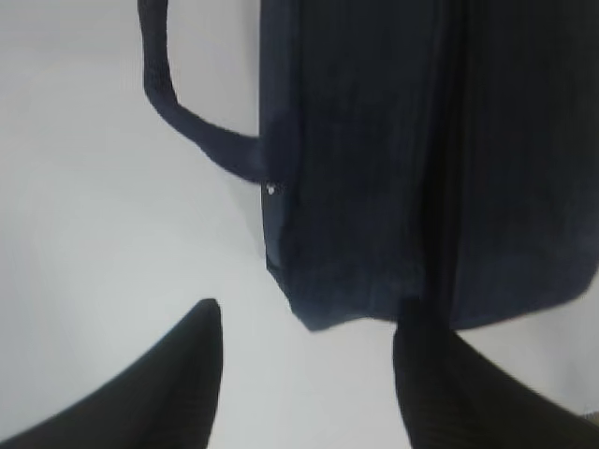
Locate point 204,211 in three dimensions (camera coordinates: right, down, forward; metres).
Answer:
(-0.068, 0.002, 0.328)

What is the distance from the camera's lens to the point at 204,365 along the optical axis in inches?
3.96

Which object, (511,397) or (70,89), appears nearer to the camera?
(511,397)

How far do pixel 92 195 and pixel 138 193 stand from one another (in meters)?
0.031

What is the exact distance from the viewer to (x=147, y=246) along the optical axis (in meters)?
0.325

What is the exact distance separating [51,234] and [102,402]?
286 mm

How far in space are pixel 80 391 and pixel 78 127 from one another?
0.608 feet

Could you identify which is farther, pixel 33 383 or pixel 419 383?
pixel 33 383

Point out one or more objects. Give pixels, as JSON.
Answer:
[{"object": "lunch bag", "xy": [430, 159]}]

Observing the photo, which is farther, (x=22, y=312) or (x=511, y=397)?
(x=22, y=312)

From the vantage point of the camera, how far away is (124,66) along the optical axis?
0.325 m

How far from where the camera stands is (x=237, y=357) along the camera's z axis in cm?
33.1

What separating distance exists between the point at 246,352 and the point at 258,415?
4.6cm

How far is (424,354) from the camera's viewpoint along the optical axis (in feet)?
0.305

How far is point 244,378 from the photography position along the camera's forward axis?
0.331 meters

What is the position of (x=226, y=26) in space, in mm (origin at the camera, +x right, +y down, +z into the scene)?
(-51, -126, 319)

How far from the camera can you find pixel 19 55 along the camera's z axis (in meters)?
0.322

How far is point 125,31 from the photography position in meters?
0.325
